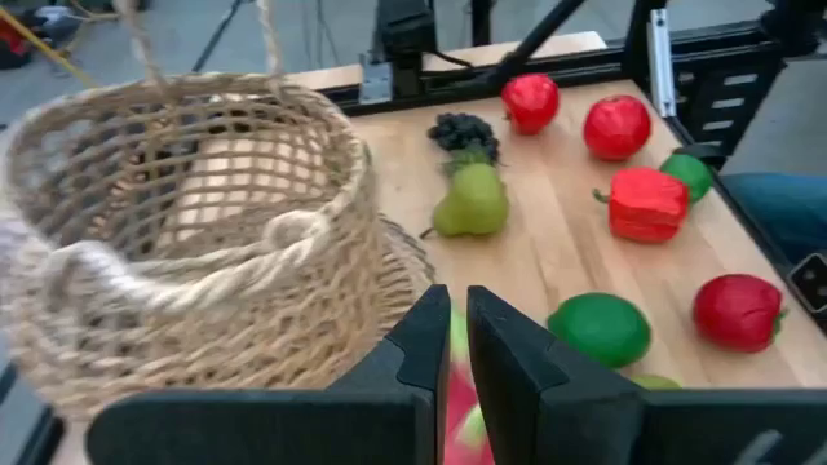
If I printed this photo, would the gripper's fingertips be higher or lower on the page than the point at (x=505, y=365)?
higher
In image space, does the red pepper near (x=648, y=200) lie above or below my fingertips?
above
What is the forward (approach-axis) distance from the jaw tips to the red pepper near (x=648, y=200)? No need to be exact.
32 centimeters
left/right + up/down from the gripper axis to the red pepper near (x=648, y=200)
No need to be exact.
23 centimeters right and 6 centimeters down
